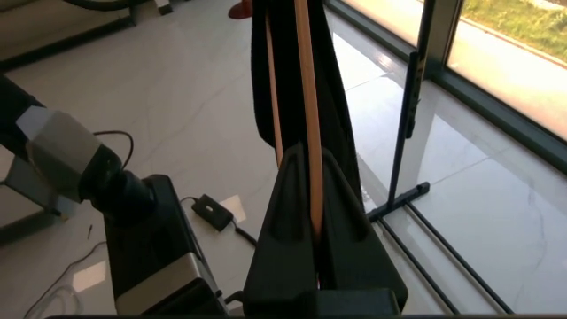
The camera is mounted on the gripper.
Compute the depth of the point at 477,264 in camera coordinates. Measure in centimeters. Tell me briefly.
Around 82.7 cm.
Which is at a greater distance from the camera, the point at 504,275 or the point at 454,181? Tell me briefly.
The point at 454,181, by depth.
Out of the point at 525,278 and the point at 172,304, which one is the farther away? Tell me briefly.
The farther one is the point at 525,278.
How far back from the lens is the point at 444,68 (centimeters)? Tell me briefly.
Approximately 118.2 cm.
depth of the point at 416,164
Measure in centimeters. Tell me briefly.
Somewhere near 105.6 cm.
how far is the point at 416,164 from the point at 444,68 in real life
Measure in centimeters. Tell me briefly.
Somewhere around 45.2 cm.
